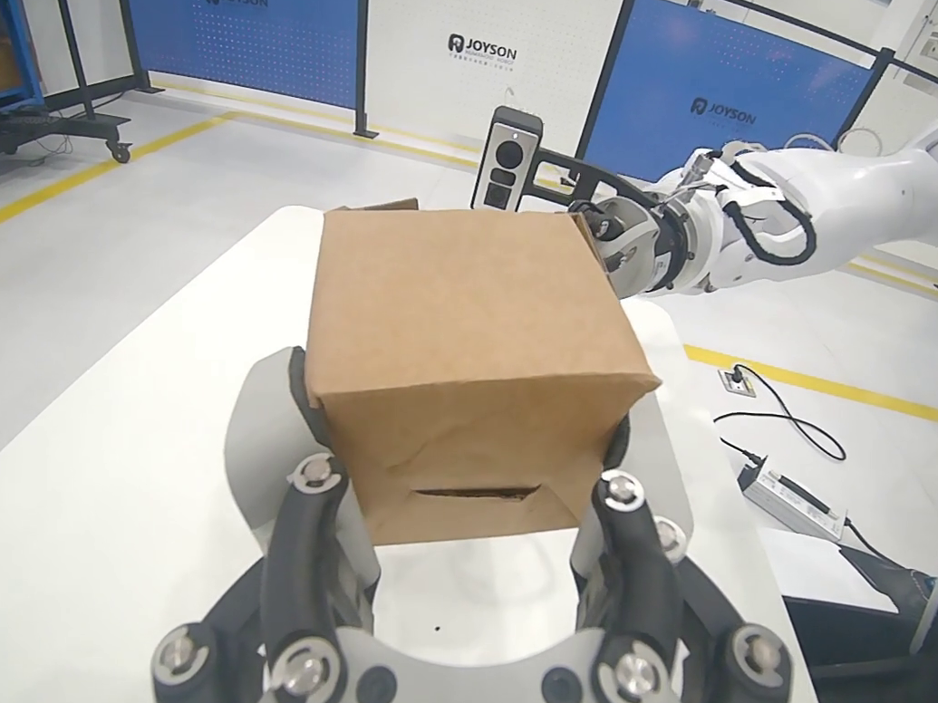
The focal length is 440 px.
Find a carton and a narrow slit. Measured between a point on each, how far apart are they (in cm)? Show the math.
Carton: at (465, 332), depth ≈ 10.3 cm
Narrow slit: at (475, 494), depth ≈ 12.4 cm
Offset across the image ≈ 4.4 cm
Depth offset = 12.4 - 10.3 = 2.1 cm
Total distance = sqrt(offset across the image^2 + depth offset^2) = sqrt(4.4^2 + 2.1^2) = 4.9 cm
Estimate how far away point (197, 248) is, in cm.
156.4
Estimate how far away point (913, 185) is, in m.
0.307
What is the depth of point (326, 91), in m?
2.683
